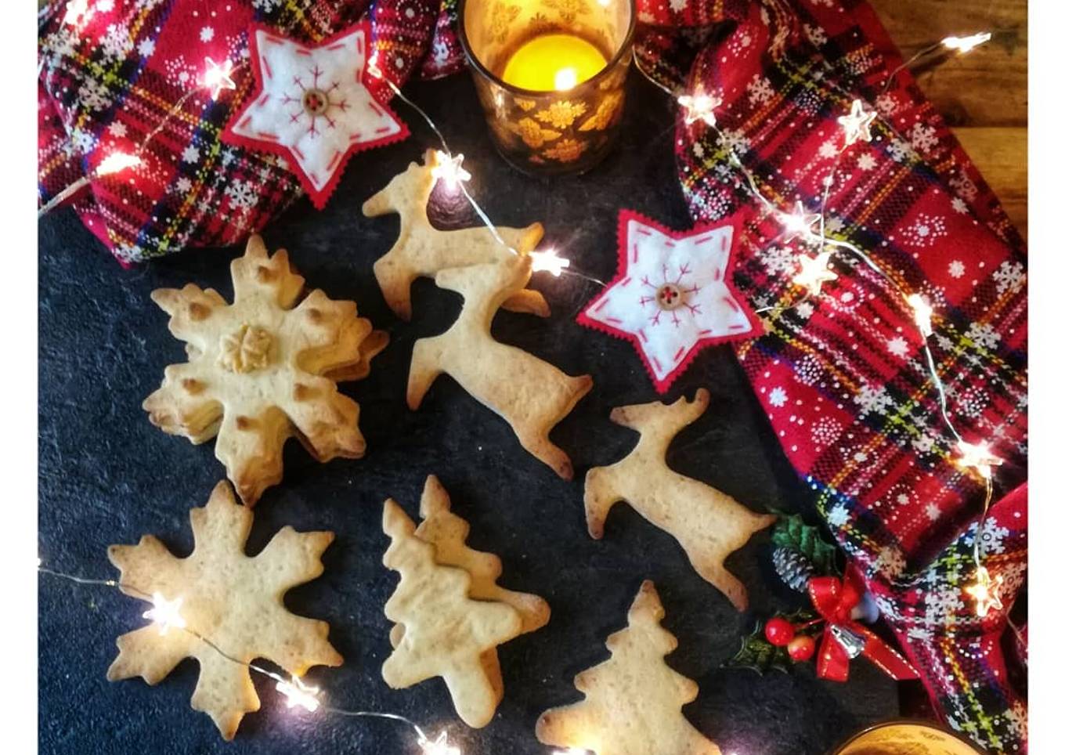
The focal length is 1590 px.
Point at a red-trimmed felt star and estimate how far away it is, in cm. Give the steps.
Position in the image: (313, 106)
Edge pixels: (260, 26), (348, 160)
Apparent size = sqrt((348 - 260)^2 + (160 - 26)^2) = 160 px
Physical size ≈ 6.0 cm
Distance = focal length * physical size / apparent size = 1590 * 6.0 / 160 = 59.6 cm
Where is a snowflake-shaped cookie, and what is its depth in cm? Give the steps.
Position in the image: (263, 370)
Edge pixels: (254, 236), (269, 485)
Apparent size = sqrt((269 - 254)^2 + (485 - 236)^2) = 249 px
Physical size ≈ 9.2 cm
Distance = focal length * physical size / apparent size = 1590 * 9.2 / 249 = 58.7 cm
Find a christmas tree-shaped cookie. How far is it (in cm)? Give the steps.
Position in the image: (443, 624)
Edge pixels: (386, 503), (488, 720)
Apparent size = sqrt((488 - 386)^2 + (720 - 503)^2) = 240 px
Physical size ≈ 8.6 cm
Distance = focal length * physical size / apparent size = 1590 * 8.6 / 240 = 57.0 cm
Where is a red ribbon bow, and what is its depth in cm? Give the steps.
Position in the image: (849, 630)
Edge pixels: (817, 577), (896, 680)
Apparent size = sqrt((896 - 817)^2 + (680 - 577)^2) = 130 px
Physical size ≈ 4.6 cm
Distance = focal length * physical size / apparent size = 1590 * 4.6 / 130 = 56.3 cm
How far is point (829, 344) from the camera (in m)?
0.575
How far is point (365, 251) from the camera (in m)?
0.614
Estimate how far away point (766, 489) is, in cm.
58.4
